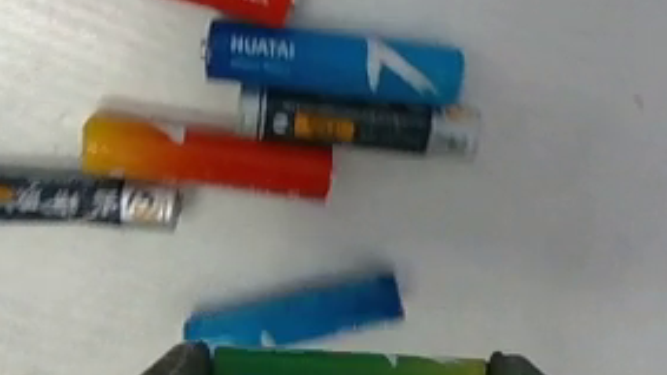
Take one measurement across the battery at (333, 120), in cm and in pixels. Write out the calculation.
Real size ~ 4.0 cm
Edges: (241, 113), (476, 132)
Size in the image = sqrt((476 - 241)**2 + (132 - 113)**2) = 236 px
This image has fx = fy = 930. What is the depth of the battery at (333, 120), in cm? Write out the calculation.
Depth = focal length * real size / size in the image = 930 * 4.0 / 236 = 15.8 cm
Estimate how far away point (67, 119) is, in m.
0.163
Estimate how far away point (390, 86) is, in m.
0.153
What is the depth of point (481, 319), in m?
0.193
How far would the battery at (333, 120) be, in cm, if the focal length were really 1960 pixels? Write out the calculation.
Depth = focal length * real size / size in the image = 1960 * 4.0 / 236 = 33.2 cm
